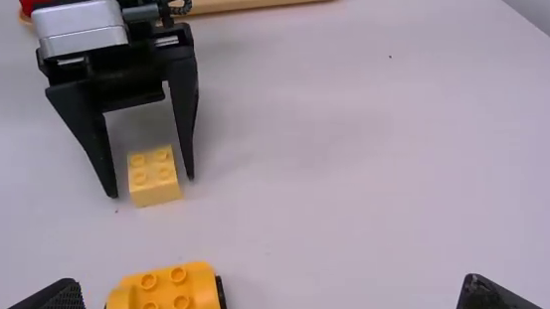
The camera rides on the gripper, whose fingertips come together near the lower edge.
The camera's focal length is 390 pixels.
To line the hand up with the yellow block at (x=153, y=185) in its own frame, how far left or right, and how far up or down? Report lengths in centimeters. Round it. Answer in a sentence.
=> The gripper should go 8 cm left and 6 cm down.
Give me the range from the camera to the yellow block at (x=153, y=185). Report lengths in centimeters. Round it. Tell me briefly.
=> Roughly 26 cm from the viewpoint.
